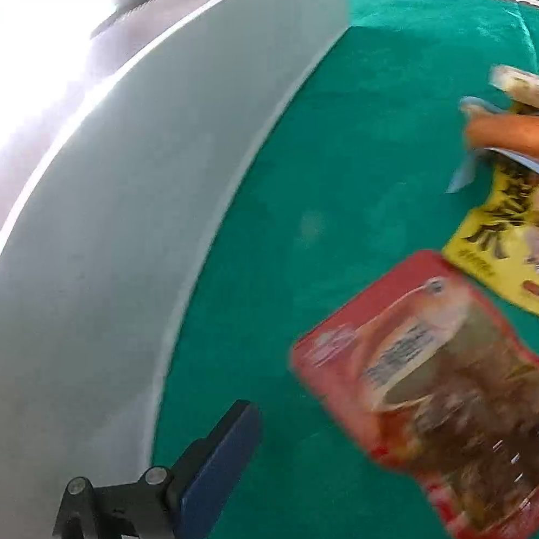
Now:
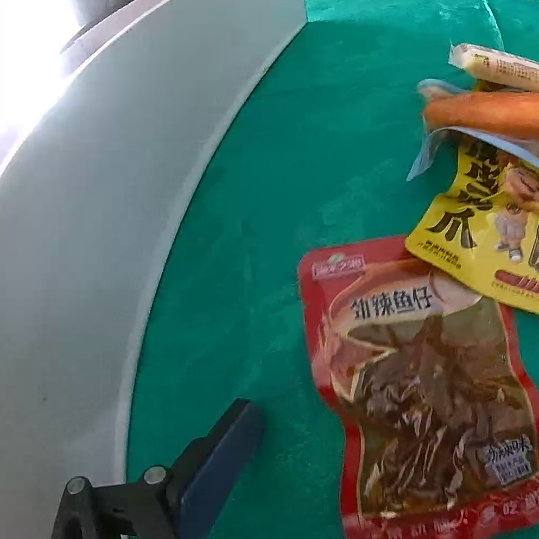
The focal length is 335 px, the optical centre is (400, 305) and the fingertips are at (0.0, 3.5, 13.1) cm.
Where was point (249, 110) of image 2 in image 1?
[296, 109]
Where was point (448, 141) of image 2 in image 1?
[486, 158]
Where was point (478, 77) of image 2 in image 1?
[516, 99]
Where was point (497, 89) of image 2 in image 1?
[532, 112]
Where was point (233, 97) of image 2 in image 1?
[280, 95]
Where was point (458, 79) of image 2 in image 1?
[496, 98]
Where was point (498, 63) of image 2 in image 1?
[536, 88]
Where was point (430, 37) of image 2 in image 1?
[468, 52]
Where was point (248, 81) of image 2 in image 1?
[294, 81]
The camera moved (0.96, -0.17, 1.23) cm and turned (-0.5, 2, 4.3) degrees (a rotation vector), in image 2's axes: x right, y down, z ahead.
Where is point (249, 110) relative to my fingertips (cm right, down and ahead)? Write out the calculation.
Match in image 1: (296, 109)
Lens distortion: too large to triangulate
Depth by eye ≈ 17.3 cm
Right of the camera ≈ -9.7 cm
Down from the camera ≈ -12.6 cm
From the fingertips = (right, down, depth) − fingertips = (-9.7, -12.6, 17.3) − (0.0, 3.5, 13.1) = (-9.7, -16.1, 4.2) cm
Between the fingers? no
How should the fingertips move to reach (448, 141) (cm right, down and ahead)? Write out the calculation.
Match in image 1: (486, 158)
Lens distortion: too large to triangulate
Depth by eye ≈ 15.1 cm
Right of the camera ≈ 2.4 cm
Down from the camera ≈ -8.2 cm
From the fingertips = (right, down, depth) − fingertips = (2.4, -8.2, 15.1) − (0.0, 3.5, 13.1) = (2.4, -11.7, 2.0) cm
Between the fingers? no
